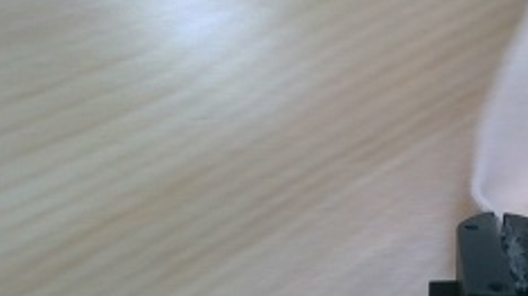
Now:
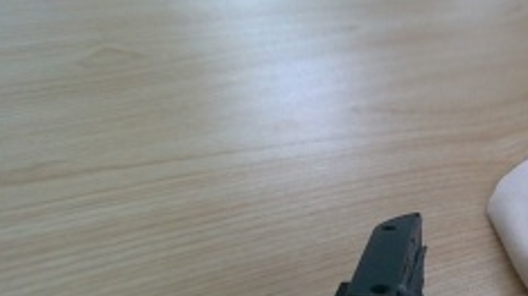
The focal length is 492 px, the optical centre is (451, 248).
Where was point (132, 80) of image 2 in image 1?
out of view
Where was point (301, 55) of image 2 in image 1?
out of view
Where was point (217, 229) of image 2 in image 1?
out of view
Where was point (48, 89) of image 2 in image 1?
out of view
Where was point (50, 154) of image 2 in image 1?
out of view
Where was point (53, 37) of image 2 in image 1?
out of view
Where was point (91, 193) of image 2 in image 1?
out of view
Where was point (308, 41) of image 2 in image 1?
out of view
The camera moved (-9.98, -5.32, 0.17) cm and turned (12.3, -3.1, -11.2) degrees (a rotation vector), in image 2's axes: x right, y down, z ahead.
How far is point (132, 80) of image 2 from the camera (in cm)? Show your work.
Match in image 1: out of view, so can't triangulate
Estimated depth ≈ 18.0 cm
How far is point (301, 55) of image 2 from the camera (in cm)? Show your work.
Match in image 1: out of view, so can't triangulate
Estimated depth ≈ 20.7 cm
